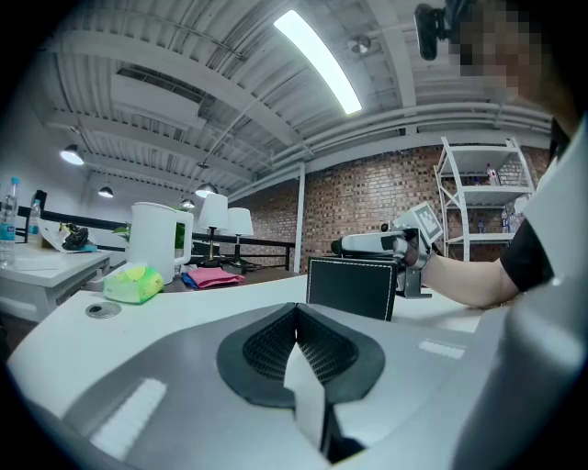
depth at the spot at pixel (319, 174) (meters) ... 2.6
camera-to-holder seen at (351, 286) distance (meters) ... 0.1
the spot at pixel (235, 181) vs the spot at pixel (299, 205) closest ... spot at pixel (299, 205)
